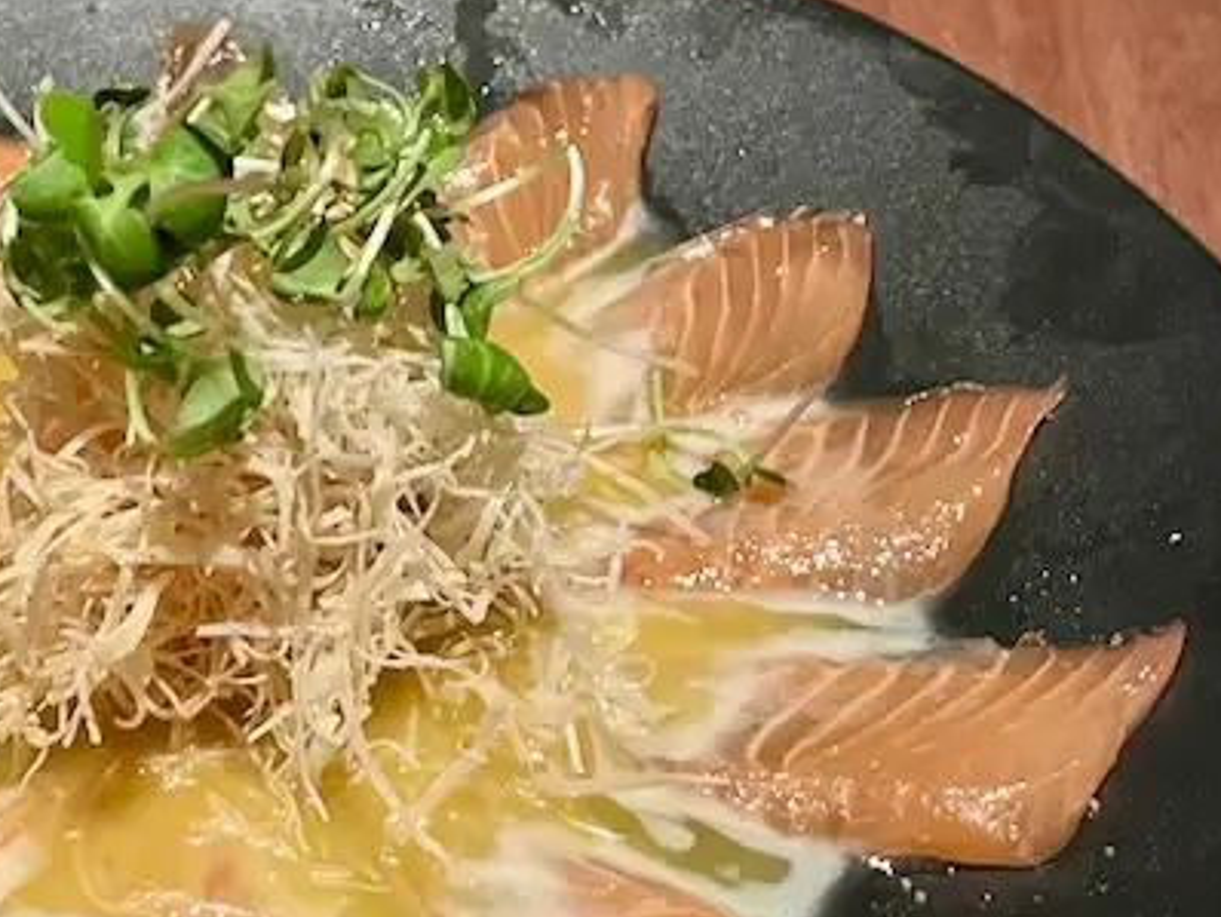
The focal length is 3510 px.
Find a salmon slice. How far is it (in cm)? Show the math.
Position in the image: (943, 743)
Edge pixels: (697, 774), (1151, 706)
Size in pixels = sqrt((1151 - 697)^2 + (774 - 706)^2) = 459 px
Physical size: about 5.2 cm
Depth = focal length * physical size / size in pixels = 3510 * 5.2 / 459 = 39.8 cm
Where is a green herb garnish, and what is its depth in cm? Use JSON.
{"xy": [265, 200], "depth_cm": 39.8}
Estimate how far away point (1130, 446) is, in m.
0.42
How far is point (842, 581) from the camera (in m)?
0.42
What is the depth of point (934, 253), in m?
0.45
